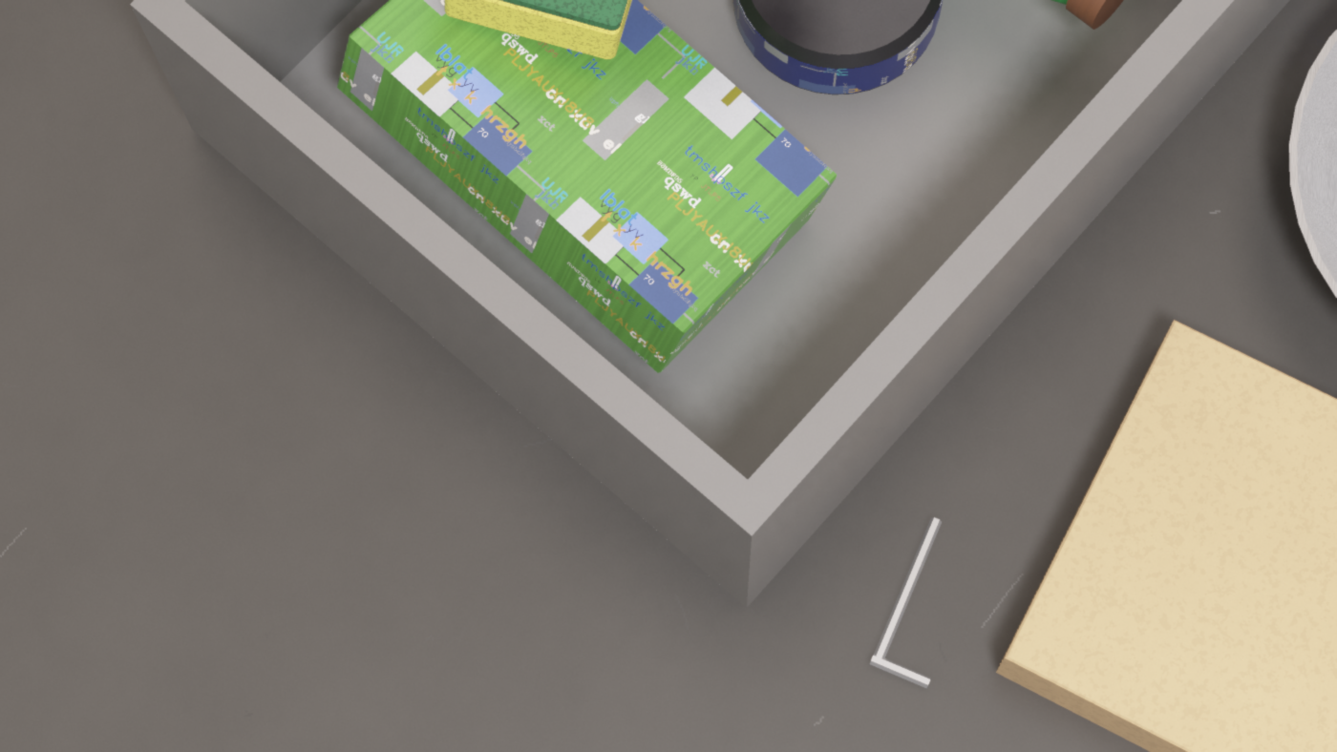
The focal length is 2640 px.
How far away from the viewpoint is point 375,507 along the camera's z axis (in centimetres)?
102.9

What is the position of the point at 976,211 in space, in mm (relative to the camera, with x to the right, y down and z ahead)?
(123, -66, 1057)

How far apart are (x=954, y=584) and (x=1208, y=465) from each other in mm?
107

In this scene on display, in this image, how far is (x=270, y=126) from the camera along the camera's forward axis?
94.9cm

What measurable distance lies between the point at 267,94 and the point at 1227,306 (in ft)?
1.266

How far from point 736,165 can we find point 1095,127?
144 millimetres

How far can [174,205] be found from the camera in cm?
106.6

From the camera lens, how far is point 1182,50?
0.950 metres

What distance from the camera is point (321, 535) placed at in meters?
1.026

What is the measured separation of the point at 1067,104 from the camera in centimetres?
107.0

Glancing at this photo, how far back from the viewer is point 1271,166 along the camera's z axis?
106.4 cm

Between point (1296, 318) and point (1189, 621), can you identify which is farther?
point (1296, 318)

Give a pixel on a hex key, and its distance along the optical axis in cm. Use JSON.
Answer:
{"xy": [901, 609], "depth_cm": 101.0}

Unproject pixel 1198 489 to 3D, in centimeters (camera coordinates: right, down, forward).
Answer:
(19.9, 4.3, 99.4)

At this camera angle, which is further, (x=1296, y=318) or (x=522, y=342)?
(x=1296, y=318)

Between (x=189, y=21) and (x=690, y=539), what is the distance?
10.43 inches

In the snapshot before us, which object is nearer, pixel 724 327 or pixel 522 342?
pixel 522 342

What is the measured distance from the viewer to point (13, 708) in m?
1.008
